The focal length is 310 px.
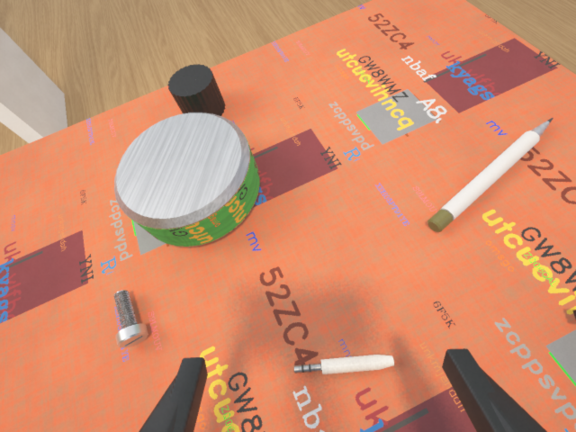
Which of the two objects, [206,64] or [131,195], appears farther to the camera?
[206,64]

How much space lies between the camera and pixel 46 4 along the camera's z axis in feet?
6.698

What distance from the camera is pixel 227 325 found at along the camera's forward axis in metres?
0.170

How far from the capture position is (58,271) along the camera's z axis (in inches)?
7.93

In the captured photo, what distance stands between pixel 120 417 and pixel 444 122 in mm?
260

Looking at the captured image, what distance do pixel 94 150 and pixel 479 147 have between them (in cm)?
28.3

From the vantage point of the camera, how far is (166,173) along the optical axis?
7.12 inches

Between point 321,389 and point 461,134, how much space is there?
17.9 centimetres

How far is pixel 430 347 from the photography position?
0.498ft

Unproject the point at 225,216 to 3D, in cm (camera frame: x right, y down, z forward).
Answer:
(-3.6, 0.0, 17.7)

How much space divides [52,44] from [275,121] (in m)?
2.269

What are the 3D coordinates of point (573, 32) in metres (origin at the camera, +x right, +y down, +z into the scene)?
(1.170, -0.750, 1.270)

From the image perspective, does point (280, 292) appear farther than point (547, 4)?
No

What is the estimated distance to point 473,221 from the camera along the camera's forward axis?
178mm

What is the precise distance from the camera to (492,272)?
0.537 feet

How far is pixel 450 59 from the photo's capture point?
0.785ft
